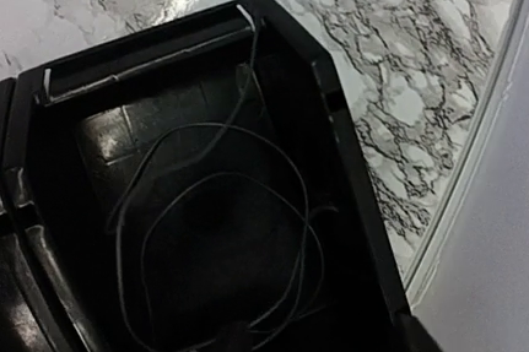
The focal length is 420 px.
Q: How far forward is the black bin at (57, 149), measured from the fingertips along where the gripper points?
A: 7.9 cm.
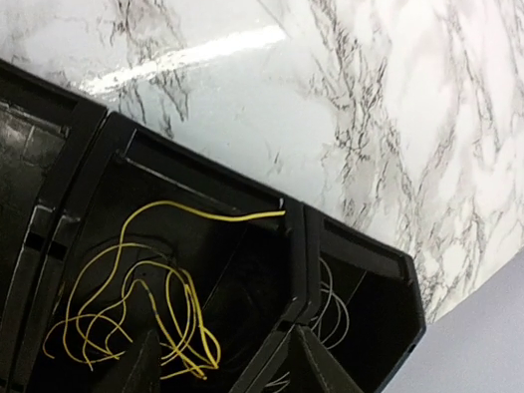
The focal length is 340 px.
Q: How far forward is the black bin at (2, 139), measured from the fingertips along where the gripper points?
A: 10.4 cm.
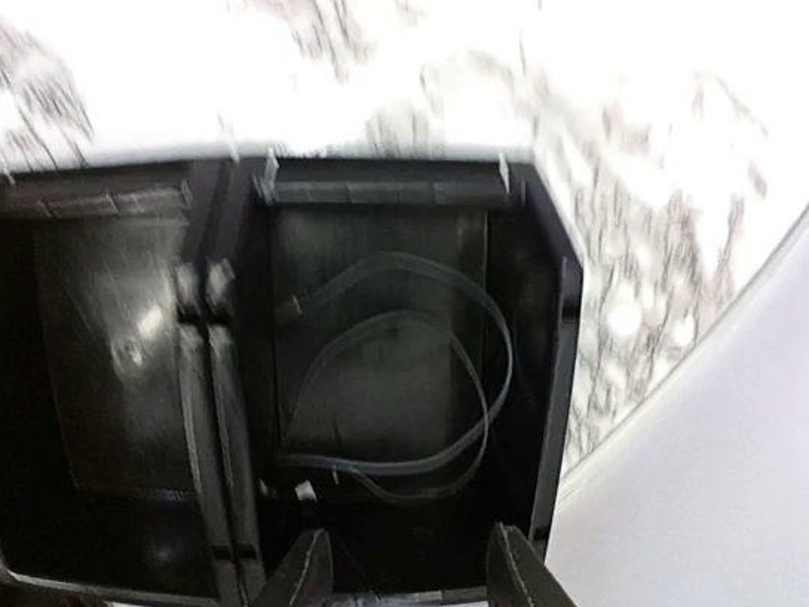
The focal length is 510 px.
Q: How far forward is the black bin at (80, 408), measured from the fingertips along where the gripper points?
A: 11.3 cm.
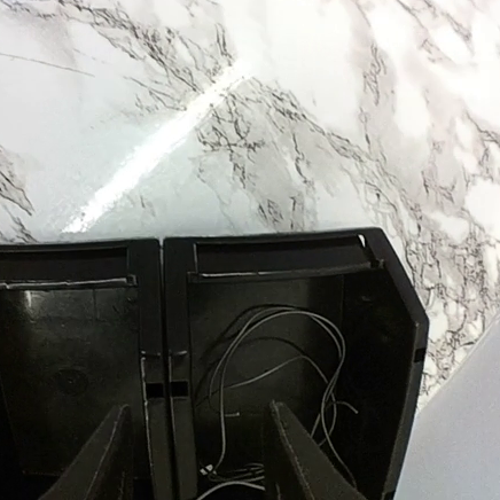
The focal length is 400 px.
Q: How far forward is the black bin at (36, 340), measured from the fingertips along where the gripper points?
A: 10.5 cm.
